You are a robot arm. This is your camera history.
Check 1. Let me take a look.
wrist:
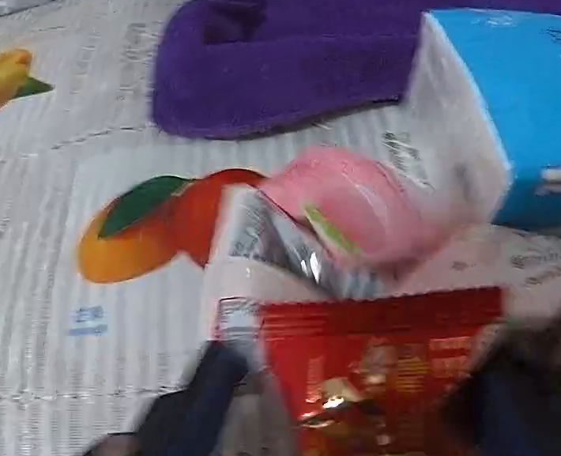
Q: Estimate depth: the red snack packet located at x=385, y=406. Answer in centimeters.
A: 9.6
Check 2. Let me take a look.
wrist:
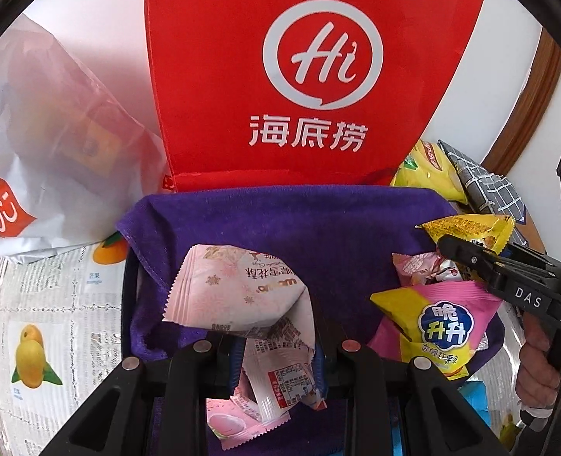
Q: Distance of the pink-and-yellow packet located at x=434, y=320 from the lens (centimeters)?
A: 11.4
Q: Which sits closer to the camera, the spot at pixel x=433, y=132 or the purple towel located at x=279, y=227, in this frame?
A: purple towel located at x=279, y=227
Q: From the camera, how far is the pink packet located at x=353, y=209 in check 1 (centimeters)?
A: 14.2
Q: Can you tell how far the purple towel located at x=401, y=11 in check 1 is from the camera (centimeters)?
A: 26.0
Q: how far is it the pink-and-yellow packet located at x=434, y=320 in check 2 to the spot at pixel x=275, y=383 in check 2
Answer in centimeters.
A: 10.1
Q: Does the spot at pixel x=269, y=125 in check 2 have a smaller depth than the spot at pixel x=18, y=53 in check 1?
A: Yep
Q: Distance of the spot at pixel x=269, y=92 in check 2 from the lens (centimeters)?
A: 14.3
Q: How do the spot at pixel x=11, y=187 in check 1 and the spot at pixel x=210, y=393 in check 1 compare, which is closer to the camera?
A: spot at pixel x=210, y=393 in check 1
